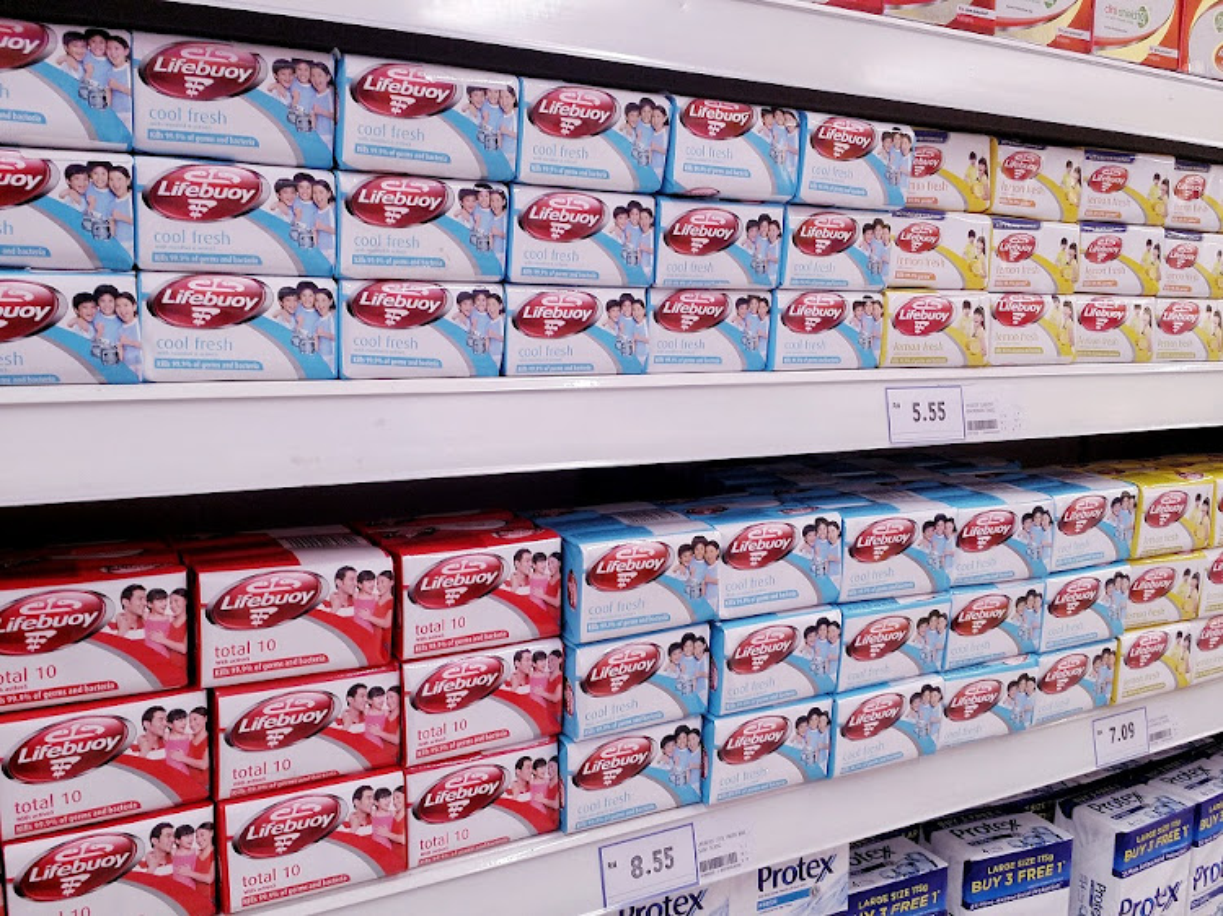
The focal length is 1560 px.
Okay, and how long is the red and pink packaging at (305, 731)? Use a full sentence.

The maximum extent of the red and pink packaging at (305, 731) is roughly 92 mm.

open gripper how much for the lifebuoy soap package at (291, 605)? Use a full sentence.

To grasp the lifebuoy soap package at (291, 605), the gripper must open about 93 mm.

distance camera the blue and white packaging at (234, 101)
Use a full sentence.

In this image, the depth of the blue and white packaging at (234, 101) is roughly 697 mm.

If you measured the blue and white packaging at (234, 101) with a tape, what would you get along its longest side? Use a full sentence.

In real life, the blue and white packaging at (234, 101) is about 92 mm long.

